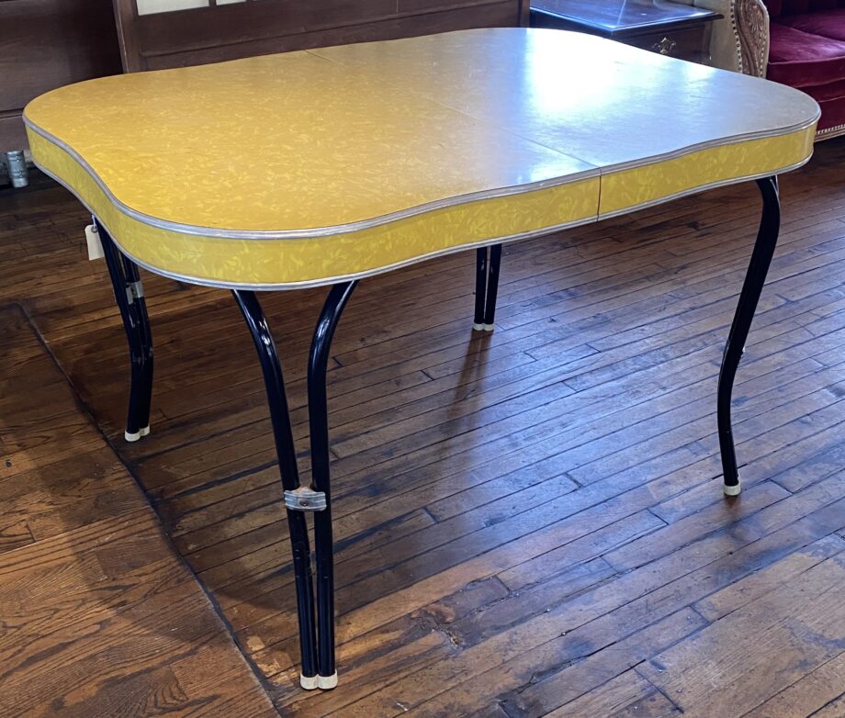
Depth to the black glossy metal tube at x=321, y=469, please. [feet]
7.7
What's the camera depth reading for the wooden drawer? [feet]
14.7
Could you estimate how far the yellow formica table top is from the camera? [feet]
7.9
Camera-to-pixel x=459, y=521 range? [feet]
9.4
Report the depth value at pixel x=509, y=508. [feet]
9.5
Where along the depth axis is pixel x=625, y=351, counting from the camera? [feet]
11.4
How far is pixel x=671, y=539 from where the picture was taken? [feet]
9.2
